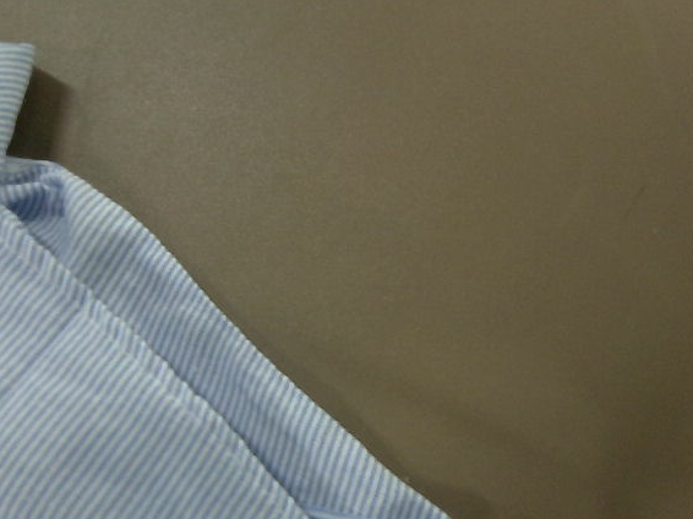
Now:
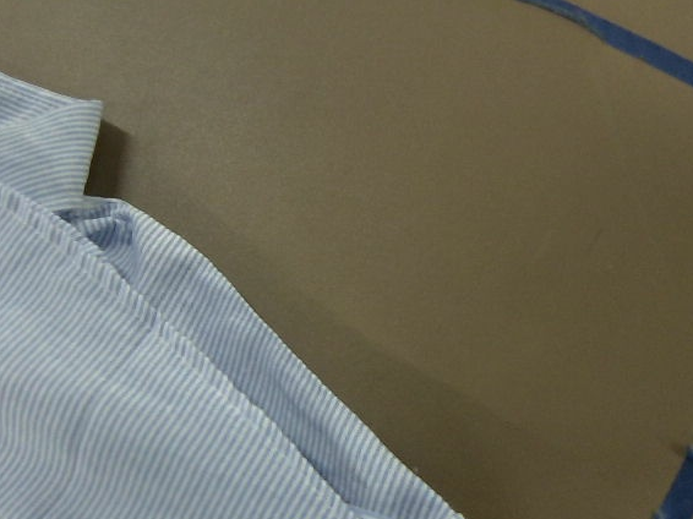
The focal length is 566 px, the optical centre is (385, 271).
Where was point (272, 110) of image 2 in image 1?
[247, 49]
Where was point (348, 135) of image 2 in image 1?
[336, 76]
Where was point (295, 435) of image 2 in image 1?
[261, 436]
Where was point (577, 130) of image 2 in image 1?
[613, 67]
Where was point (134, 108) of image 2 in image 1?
[86, 48]
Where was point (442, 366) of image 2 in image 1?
[447, 352]
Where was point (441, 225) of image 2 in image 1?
[447, 182]
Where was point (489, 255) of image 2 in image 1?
[505, 217]
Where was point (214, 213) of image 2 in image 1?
[176, 169]
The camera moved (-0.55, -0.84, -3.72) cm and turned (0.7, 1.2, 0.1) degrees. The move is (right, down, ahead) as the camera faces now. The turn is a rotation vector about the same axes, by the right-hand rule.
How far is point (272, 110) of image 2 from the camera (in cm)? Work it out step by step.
In image 1: (247, 49)
Lens distortion: small
Corrected for the turn = (247, 49) rotated by (-0.7, -1.2, -0.1) degrees = (235, 56)
Disparity in y = 56 - 110 = -54 px
Pixels from centre = 56 - 271 = -215 px
Depth = (focal length × move down - pixels from centre × move ahead) / disparity = (566 × (-0.84) - (-215) × (-3.72)) / (-54) = (-475.44 - 799.8) / (-54) = -1275.24 / (-54) = 23.6 cm
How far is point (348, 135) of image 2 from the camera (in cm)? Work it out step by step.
In image 1: (336, 76)
Lens distortion: small
Corrected for the turn = (336, 76) rotated by (-0.7, -1.2, -0.1) degrees = (324, 83)
Disparity in y = 83 - 135 = -52 px
Pixels from centre = 83 - 271 = -188 px
Depth = (focal length × move down - pixels from centre × move ahead) / disparity = (566 × (-0.84) - (-188) × (-3.72)) / (-52) = (-475.44 - 699.36) / (-52) = -1174.8 / (-52) = 22.6 cm
